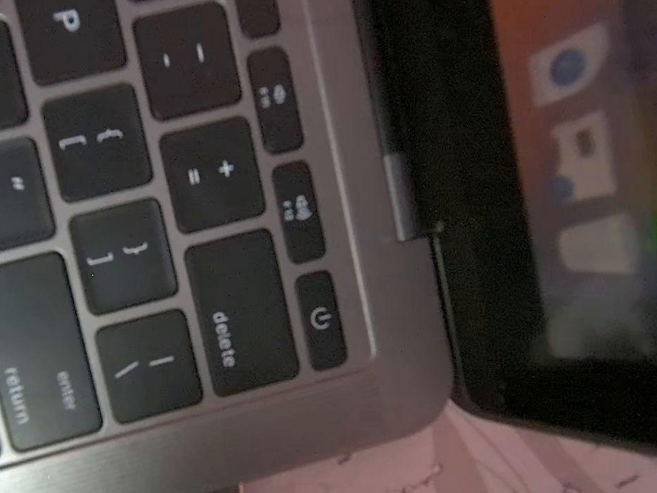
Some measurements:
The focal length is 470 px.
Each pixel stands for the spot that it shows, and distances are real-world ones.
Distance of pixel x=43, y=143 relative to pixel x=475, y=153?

0.071 m.

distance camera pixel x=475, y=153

0.087 m.

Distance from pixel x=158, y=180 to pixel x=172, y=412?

0.037 m.

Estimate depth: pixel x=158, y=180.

0.077 m.

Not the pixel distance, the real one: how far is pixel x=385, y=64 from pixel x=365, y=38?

0.005 m.

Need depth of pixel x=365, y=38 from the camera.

0.090 m.

